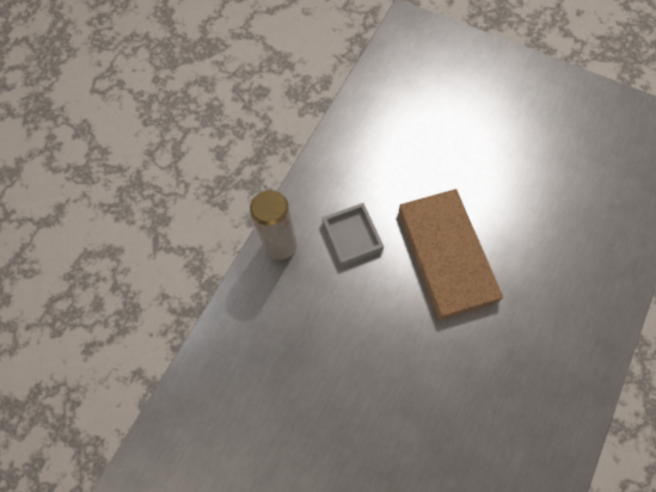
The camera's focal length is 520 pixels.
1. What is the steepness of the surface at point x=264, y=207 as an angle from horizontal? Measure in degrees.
0
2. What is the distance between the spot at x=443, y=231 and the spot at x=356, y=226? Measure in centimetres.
13.7
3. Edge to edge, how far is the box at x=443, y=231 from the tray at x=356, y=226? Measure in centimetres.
4.4
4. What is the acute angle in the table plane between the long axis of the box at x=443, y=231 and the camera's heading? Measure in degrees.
12
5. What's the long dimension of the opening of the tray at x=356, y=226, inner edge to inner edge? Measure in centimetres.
7.0
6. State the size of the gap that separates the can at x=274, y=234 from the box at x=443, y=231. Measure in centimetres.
17.0
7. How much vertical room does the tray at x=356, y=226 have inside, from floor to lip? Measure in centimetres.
1.2
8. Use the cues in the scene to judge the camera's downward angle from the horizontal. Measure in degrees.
67
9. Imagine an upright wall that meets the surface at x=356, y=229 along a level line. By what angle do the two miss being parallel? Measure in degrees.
90
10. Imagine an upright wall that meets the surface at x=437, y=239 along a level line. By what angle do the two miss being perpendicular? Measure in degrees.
0
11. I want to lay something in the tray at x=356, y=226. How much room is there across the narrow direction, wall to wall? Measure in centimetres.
6.0
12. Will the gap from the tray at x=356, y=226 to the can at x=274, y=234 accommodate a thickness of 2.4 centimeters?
Yes.
